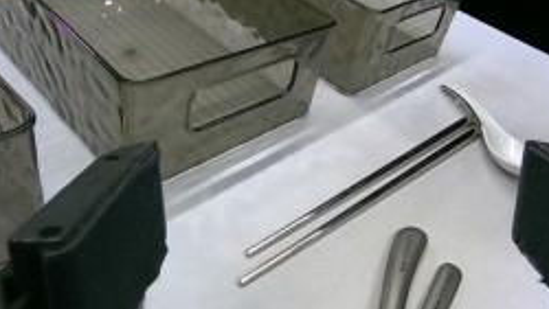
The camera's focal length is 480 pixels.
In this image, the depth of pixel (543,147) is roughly 8.7cm.
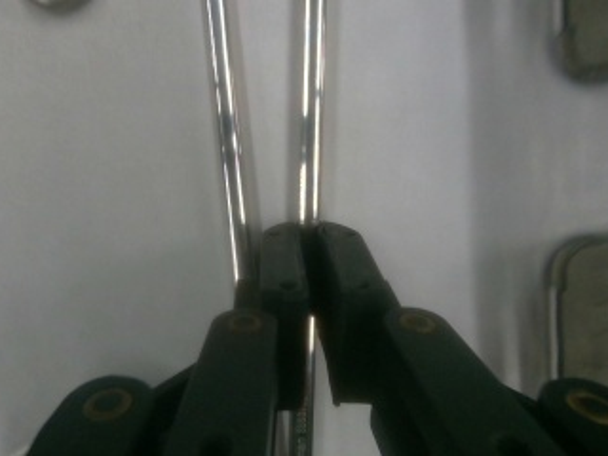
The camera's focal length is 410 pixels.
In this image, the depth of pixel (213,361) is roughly 5.4cm.
